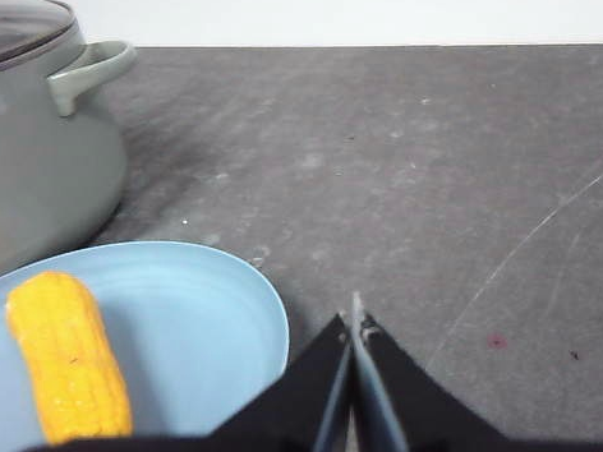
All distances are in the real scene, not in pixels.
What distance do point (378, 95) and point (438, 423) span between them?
553mm

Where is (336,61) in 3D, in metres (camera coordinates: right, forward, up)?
(0.044, 0.721, 0.207)

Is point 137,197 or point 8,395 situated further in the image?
point 137,197

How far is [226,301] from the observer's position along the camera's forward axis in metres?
0.330

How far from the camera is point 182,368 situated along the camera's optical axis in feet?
0.973

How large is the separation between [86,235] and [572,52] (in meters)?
0.572

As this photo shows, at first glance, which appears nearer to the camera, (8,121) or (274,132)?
(8,121)

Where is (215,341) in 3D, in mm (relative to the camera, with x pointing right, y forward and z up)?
(-45, 310, -61)

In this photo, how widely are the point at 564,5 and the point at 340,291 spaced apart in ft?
1.705

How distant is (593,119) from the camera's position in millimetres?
498

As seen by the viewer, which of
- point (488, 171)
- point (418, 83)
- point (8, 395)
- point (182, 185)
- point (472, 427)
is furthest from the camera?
point (418, 83)

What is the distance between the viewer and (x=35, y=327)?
283 millimetres

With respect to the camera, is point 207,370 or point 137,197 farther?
point 137,197

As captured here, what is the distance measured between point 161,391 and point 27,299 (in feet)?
0.270

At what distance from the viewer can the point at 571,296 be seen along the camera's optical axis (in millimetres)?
311

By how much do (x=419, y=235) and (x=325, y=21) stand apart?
0.464m

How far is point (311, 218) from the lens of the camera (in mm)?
413

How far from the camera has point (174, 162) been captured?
51.6 cm

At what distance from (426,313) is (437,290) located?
0.022m

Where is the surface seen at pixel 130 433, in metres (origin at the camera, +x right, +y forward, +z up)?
(-0.068, 0.243, -0.084)

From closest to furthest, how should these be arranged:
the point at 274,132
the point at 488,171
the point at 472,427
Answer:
the point at 472,427 → the point at 488,171 → the point at 274,132

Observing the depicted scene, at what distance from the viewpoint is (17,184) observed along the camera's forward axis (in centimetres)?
33.6

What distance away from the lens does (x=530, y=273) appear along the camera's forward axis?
33.2 centimetres
